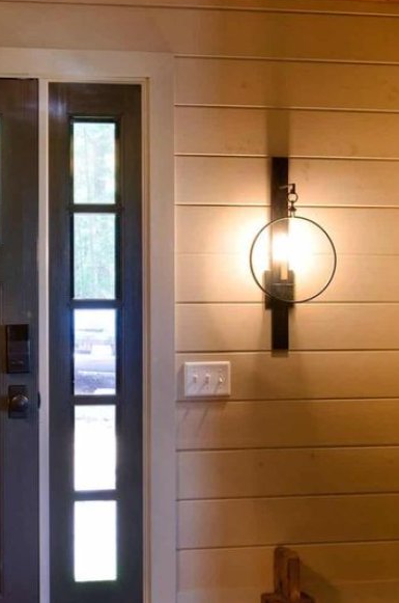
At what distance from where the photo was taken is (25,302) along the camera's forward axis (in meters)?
3.78

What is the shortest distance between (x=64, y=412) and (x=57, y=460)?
0.17 m

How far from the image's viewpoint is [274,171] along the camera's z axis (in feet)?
13.1

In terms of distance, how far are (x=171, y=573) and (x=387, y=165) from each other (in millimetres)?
1693

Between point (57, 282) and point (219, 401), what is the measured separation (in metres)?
0.72

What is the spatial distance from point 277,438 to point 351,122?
1.20 metres

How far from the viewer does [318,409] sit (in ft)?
13.3

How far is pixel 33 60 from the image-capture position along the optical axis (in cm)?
378

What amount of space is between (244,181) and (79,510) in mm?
1322

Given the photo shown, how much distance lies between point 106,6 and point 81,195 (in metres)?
0.68

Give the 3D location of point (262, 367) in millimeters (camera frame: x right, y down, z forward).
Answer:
(229, 241, 3986)

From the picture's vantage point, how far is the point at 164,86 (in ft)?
12.7

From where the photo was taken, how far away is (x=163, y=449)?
12.7 feet

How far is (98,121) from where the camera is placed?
12.7ft

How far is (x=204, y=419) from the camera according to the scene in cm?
393

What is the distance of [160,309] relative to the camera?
387 centimetres

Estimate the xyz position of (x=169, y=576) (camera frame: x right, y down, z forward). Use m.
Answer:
(-0.11, 0.98, 3.88)

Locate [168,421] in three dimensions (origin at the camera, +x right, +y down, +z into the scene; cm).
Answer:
(-11, 43, 388)
